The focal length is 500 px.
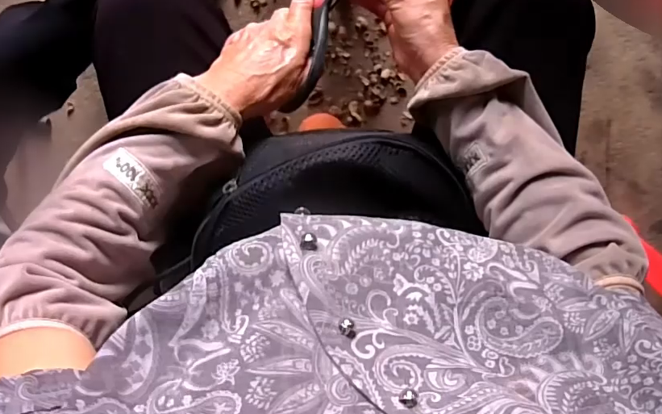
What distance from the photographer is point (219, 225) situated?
1.199 ft

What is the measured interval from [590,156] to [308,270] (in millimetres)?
783

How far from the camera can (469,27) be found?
1.366 feet

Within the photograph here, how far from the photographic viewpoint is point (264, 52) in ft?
1.322

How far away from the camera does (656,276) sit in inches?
26.42

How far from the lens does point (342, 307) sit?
0.255 metres

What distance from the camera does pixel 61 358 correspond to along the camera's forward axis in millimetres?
263

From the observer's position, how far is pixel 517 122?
1.224ft

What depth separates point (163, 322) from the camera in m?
0.233

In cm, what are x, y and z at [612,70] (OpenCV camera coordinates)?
(54.4, -27.0, 83.0)

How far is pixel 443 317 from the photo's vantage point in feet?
0.843

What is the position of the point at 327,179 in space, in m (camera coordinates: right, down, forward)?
(-0.003, -0.020, 0.367)

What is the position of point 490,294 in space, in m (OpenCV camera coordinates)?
(0.086, 0.047, 0.258)
